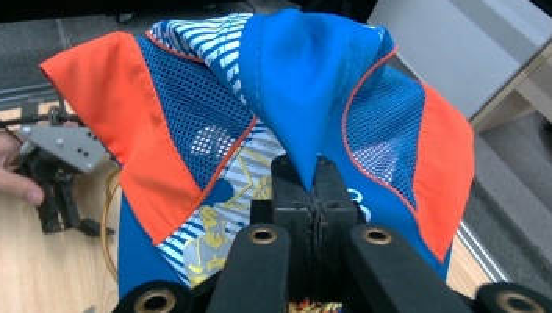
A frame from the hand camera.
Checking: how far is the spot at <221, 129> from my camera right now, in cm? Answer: 13 centimetres or so.
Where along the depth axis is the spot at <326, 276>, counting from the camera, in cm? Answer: The spot at <326, 276> sits about 8 centimetres away.
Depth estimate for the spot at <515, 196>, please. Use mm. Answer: Depth: 1431 millimetres.
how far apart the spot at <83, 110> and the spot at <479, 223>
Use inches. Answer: 59 inches or so.
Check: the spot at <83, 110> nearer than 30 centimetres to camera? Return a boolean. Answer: True
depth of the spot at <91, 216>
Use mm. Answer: Around 418 millimetres.
